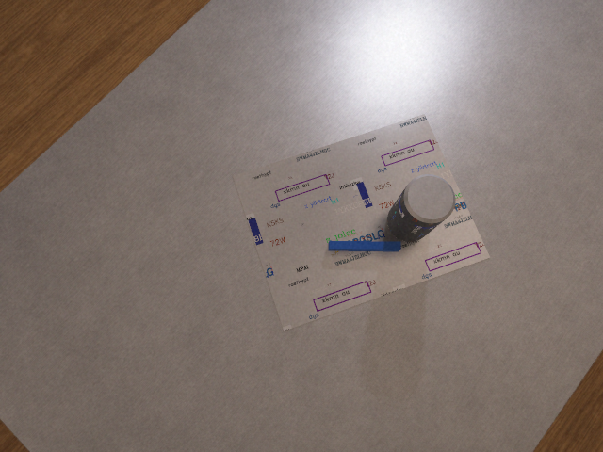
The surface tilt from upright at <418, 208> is 88°.
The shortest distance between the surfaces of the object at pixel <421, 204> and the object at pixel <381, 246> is 0.7 centimeters.
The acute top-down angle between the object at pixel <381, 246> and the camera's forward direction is 89°.
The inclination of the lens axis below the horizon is 76°.
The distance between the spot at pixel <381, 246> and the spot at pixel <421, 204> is 11.3 centimeters.
